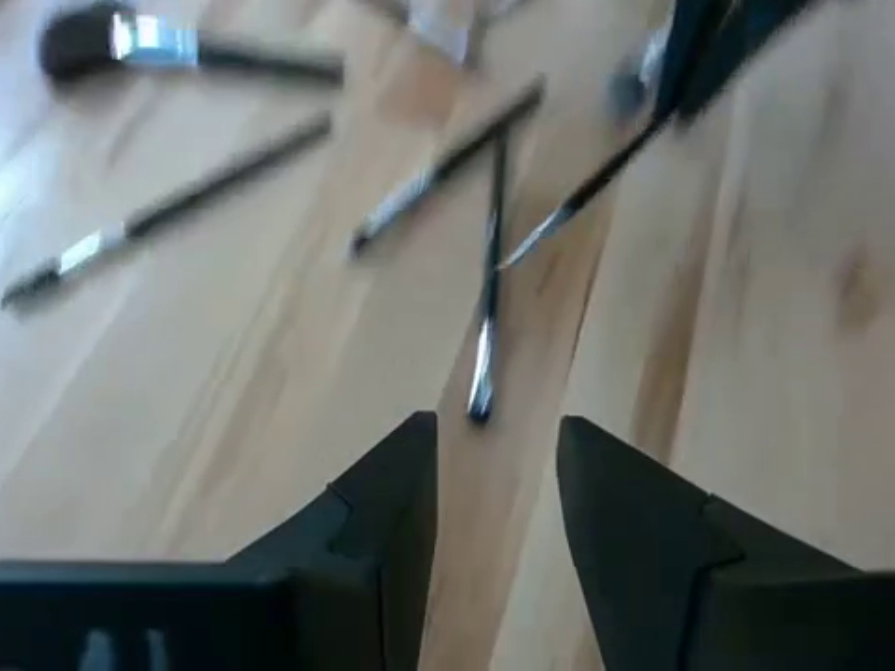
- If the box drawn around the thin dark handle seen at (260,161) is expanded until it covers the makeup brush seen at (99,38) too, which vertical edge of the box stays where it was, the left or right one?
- right
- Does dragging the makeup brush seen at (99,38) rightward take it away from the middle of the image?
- no
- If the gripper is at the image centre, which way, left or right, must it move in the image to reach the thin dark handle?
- left
